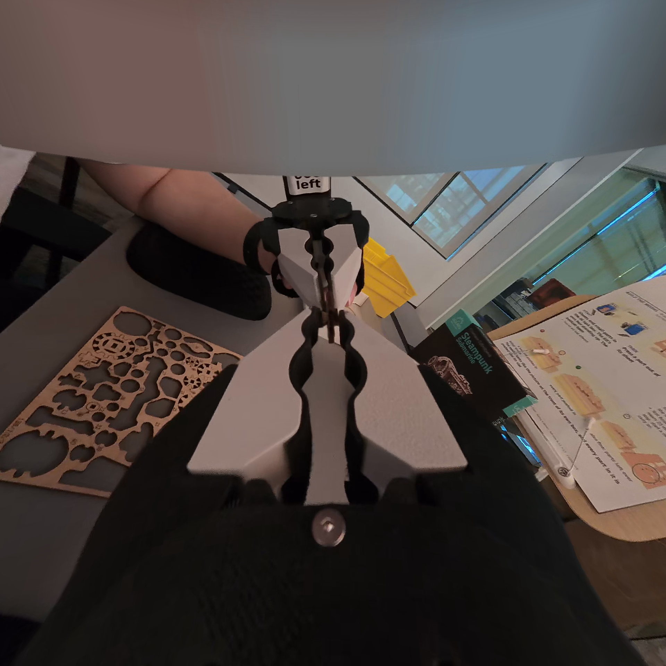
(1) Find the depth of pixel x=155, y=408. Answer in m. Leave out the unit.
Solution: 0.238
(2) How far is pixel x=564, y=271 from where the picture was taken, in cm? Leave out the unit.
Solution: 375.6
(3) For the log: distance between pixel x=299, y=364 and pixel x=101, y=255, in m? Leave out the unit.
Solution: 0.332
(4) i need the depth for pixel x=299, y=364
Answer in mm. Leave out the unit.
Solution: 99
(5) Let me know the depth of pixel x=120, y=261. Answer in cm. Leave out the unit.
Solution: 31.7
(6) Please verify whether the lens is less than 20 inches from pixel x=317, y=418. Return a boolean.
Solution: true
